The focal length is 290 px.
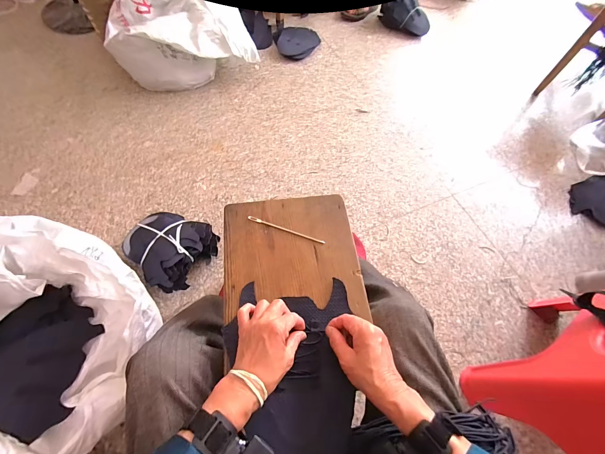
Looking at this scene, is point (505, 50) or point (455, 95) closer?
point (455, 95)

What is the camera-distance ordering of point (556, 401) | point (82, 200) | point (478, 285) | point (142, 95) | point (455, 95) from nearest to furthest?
point (556, 401), point (478, 285), point (82, 200), point (142, 95), point (455, 95)

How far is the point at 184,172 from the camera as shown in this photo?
3.548 feet

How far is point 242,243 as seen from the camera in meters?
0.509

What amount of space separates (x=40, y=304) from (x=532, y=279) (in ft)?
4.388

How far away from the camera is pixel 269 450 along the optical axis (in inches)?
12.23

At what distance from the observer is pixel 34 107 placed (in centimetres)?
114.6

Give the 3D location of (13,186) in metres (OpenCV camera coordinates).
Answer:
(-1.020, -0.143, 1.012)

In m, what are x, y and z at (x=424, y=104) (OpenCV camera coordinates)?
(0.559, -0.565, 1.320)

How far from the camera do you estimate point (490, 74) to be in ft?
5.031

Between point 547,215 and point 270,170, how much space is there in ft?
3.382

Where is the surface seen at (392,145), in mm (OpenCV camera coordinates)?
(370, -335, 1179)

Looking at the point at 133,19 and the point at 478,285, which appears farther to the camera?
the point at 133,19

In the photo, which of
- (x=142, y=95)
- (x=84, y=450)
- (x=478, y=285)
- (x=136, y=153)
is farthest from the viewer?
(x=142, y=95)

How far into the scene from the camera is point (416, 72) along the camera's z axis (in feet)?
4.944

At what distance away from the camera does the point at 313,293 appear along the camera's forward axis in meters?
0.470

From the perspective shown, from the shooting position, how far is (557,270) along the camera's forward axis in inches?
36.81

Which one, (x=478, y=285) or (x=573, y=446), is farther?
(x=478, y=285)

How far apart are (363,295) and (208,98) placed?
117.0cm

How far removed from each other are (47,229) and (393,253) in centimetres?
93.7

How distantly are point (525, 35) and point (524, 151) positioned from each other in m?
0.946

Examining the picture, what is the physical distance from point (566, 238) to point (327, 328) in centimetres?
107.3

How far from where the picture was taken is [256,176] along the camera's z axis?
1085 millimetres
